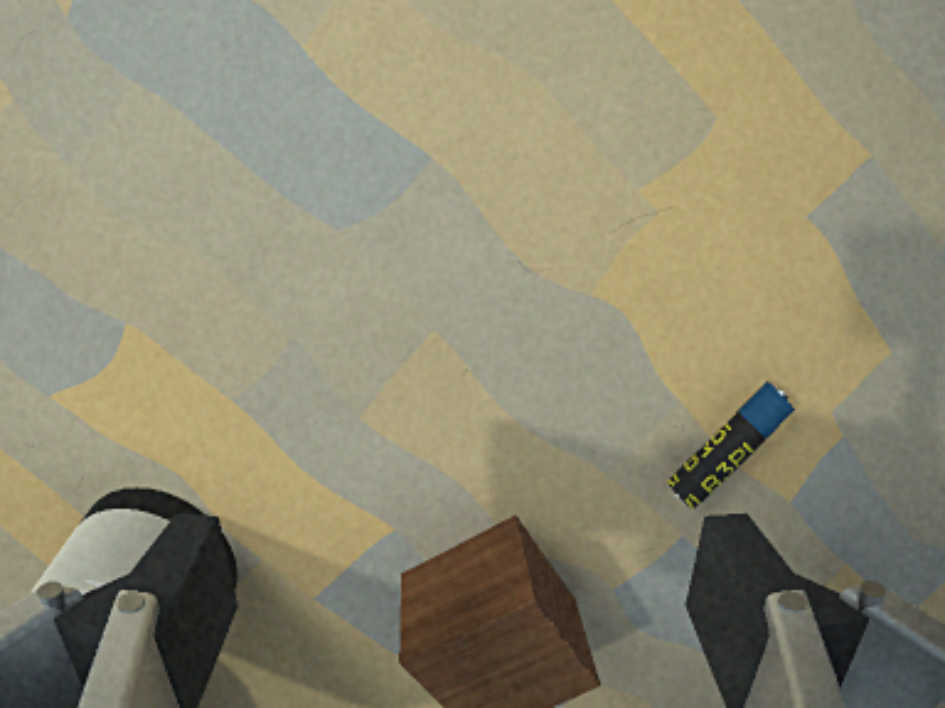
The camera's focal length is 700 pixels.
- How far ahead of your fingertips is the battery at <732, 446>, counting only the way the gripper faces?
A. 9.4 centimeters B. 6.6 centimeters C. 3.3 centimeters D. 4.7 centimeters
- A.
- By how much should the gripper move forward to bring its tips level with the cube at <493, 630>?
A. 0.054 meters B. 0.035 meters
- A.
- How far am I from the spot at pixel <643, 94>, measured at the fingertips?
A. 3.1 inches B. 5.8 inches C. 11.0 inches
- B.
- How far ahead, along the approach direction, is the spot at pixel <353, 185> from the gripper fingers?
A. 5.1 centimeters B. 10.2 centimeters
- B.
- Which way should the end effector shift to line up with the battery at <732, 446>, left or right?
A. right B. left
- A.
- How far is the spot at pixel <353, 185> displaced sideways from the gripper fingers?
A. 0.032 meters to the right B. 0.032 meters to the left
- B.
